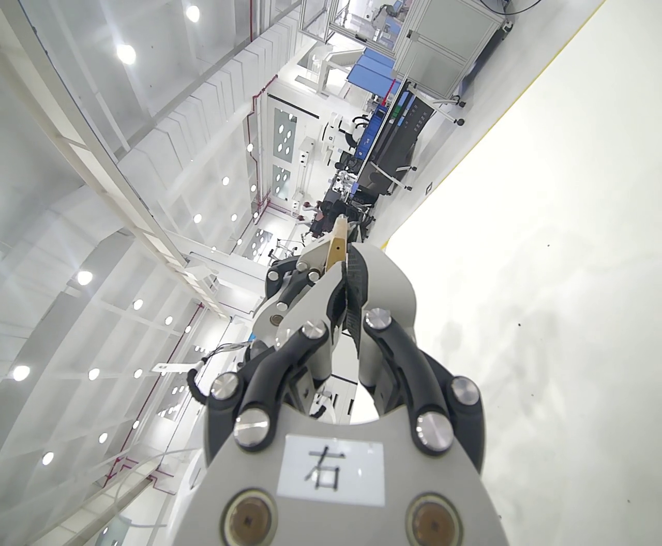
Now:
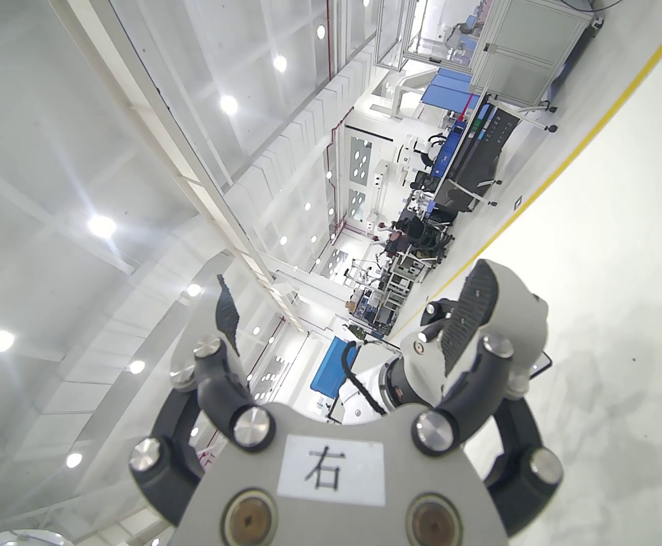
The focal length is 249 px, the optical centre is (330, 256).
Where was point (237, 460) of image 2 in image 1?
on the gripper
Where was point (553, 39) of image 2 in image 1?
[467, 36]
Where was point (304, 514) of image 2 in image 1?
on the gripper
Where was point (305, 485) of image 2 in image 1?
on the gripper
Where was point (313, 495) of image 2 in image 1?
on the gripper
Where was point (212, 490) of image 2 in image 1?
on the gripper
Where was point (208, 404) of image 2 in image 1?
on the gripper
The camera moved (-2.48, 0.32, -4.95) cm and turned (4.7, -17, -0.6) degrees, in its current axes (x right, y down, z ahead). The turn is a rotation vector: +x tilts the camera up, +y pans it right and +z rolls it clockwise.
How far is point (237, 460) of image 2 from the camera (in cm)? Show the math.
In image 1: it moves with the camera, so can't triangulate
Depth by eye: about 6.0 cm
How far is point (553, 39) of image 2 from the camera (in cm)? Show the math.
In image 1: (467, 36)
Lens distortion: too large to triangulate
Depth by eye: about 196.2 cm
